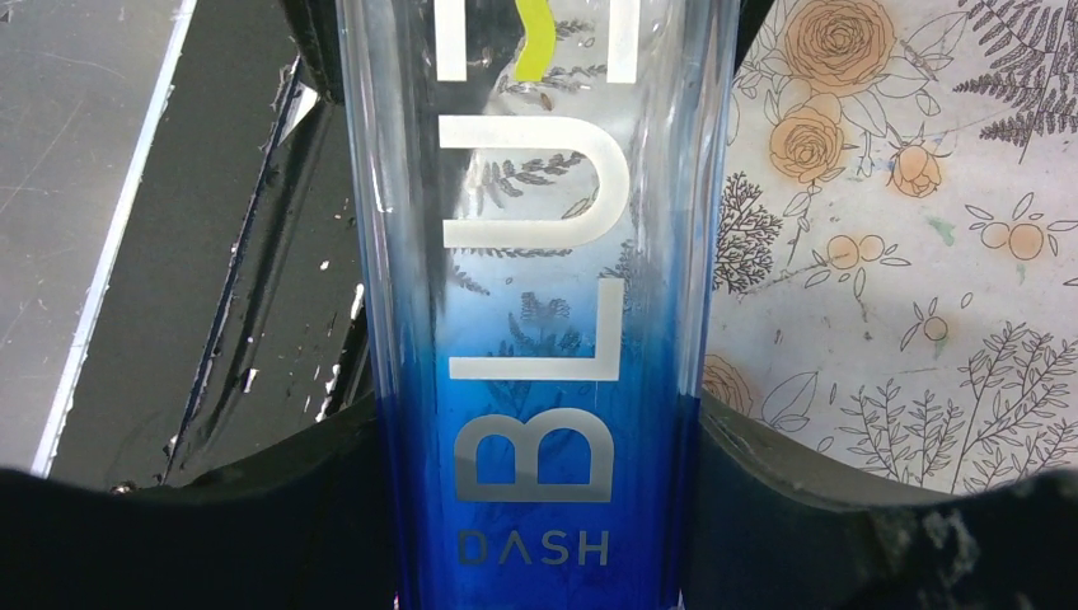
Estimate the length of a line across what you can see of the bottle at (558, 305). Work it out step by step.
True size ≈ 5.7 cm
Endpoints: (366, 305), (707, 305)
Size in pixels = 707 - 366 = 341 px
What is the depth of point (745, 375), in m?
0.207
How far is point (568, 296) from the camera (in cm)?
8.9
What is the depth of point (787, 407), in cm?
20.4
